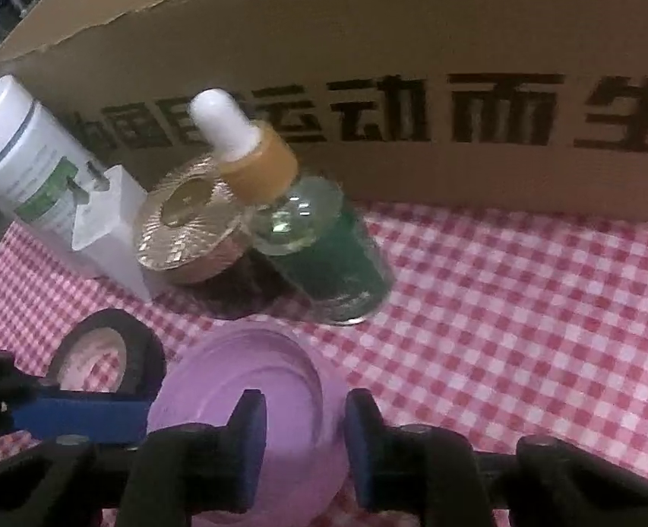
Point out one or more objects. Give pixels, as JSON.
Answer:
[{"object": "purple bowl", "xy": [234, 379]}]

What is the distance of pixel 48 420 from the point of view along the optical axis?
175 millimetres

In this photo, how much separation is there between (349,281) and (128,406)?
0.293ft

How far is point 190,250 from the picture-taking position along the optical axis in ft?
0.65

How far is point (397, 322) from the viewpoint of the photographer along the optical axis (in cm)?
19.6

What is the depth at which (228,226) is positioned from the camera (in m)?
0.20

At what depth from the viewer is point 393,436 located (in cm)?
10.2

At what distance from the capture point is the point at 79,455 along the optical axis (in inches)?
3.28

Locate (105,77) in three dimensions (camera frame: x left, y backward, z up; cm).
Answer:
(8.7, -20.7, 7.5)

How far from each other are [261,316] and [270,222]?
7.1 cm

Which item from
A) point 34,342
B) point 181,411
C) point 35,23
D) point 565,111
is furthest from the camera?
point 34,342

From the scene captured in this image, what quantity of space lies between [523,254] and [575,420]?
0.202ft

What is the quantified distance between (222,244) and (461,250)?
0.278 ft

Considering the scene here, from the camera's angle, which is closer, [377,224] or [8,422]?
[8,422]

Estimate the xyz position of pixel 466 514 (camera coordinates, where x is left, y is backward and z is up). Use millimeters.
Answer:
(-19, -68, -33)

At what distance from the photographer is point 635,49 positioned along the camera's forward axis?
0.11 m

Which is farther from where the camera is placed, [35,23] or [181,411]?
[35,23]

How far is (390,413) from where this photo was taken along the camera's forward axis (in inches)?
7.05
